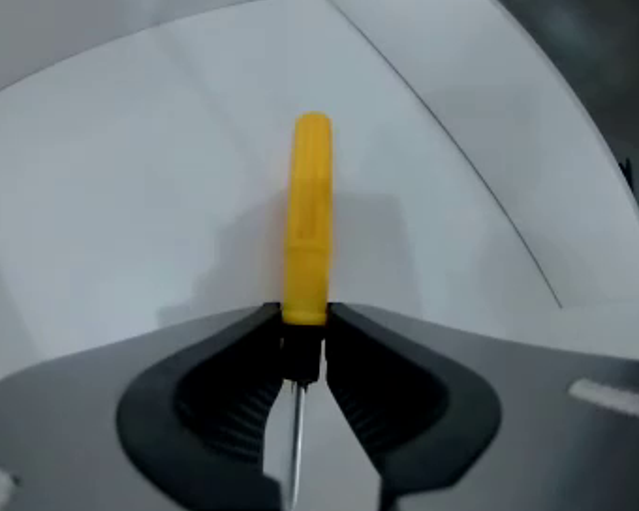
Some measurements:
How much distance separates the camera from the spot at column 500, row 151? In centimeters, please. 15.4 centimetres
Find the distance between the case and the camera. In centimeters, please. not in this picture
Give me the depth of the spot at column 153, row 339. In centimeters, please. 11.0 centimetres
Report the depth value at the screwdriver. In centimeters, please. 11.2 centimetres
